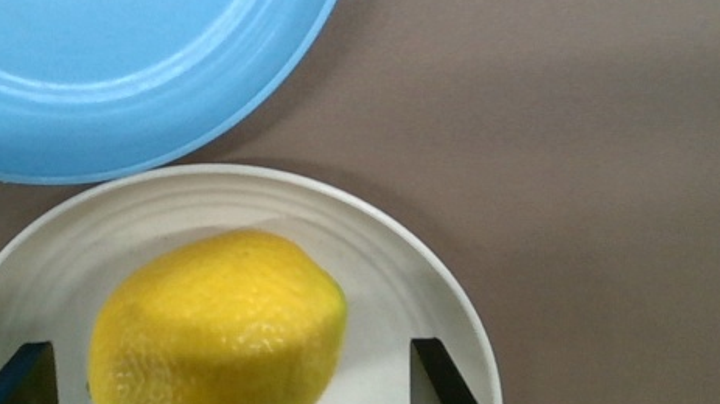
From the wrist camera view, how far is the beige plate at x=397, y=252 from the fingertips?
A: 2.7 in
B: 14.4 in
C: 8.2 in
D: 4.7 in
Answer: A
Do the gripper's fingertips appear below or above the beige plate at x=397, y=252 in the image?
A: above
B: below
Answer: B
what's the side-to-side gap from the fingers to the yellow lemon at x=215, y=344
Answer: left 0.2 in
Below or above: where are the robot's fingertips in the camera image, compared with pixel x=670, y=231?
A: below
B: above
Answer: A
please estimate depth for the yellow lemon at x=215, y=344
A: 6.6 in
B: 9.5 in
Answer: A
